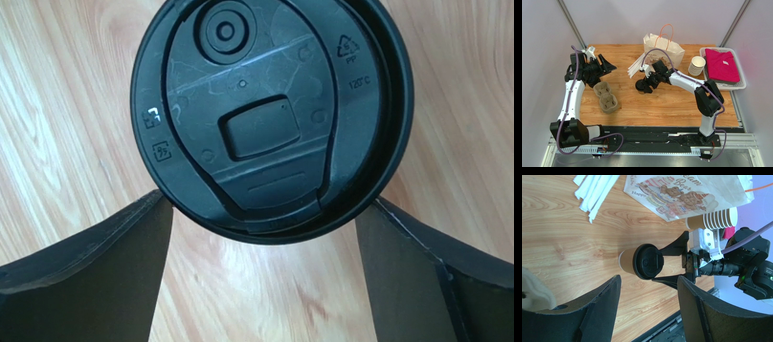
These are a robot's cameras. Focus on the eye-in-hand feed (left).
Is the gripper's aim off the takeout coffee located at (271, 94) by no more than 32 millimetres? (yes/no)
No

